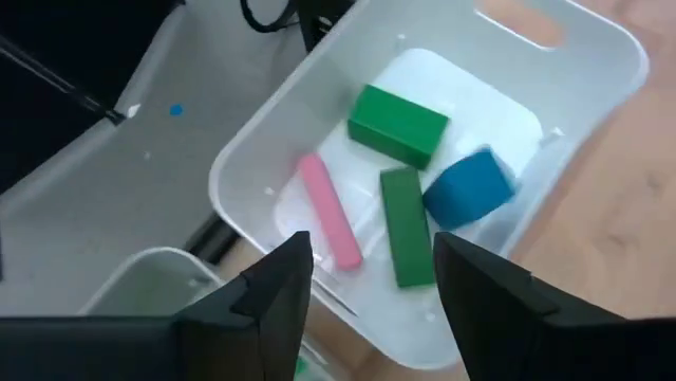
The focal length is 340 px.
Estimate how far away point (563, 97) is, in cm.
21.4
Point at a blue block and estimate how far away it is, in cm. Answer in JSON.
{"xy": [470, 189], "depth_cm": 17.4}
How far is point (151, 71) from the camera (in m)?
1.20
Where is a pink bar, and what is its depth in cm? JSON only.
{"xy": [329, 212], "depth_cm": 21.2}
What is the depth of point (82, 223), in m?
1.06
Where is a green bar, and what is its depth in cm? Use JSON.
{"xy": [404, 229], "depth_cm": 20.8}
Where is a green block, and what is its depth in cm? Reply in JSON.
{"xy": [397, 125], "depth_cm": 21.4}
